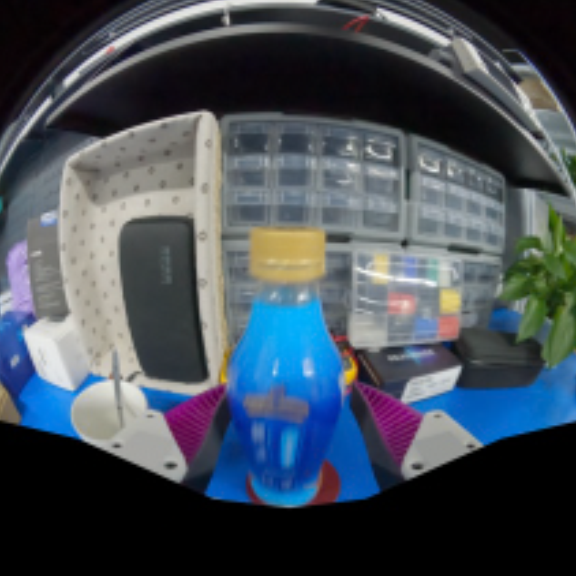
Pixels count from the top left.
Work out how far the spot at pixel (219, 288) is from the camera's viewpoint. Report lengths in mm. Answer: 296
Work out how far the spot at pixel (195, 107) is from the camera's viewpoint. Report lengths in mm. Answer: 318
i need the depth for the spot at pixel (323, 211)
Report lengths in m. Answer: 0.325
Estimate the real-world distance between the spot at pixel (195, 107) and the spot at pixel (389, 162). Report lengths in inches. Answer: 14.0
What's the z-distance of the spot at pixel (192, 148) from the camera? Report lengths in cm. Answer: 26.2
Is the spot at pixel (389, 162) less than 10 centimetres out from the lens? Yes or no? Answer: no
